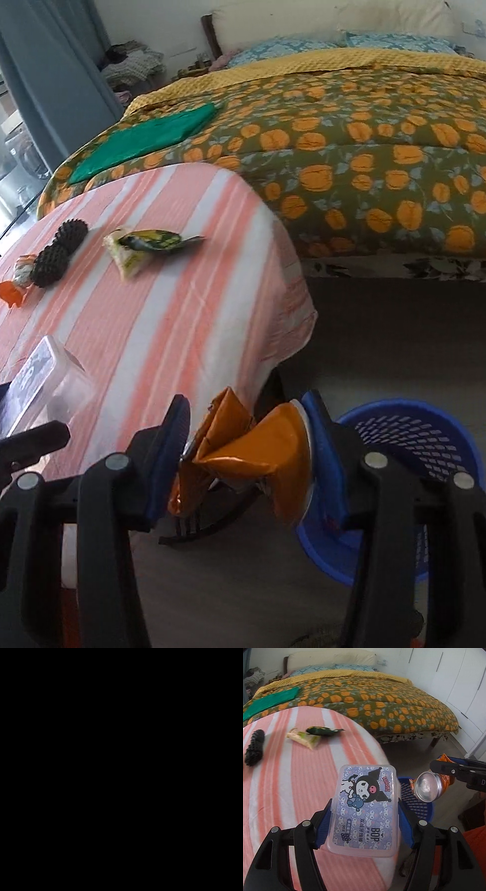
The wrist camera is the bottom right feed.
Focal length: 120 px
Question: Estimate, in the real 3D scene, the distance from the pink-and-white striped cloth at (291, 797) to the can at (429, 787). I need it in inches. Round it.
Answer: 9 inches

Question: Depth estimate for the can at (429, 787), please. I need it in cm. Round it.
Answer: 15 centimetres

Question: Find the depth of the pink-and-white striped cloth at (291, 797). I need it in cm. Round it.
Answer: 15 centimetres

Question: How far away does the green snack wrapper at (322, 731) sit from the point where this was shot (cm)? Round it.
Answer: 22 centimetres

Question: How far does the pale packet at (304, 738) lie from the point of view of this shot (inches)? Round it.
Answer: 8 inches

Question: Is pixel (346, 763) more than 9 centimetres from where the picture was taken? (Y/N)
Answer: Y

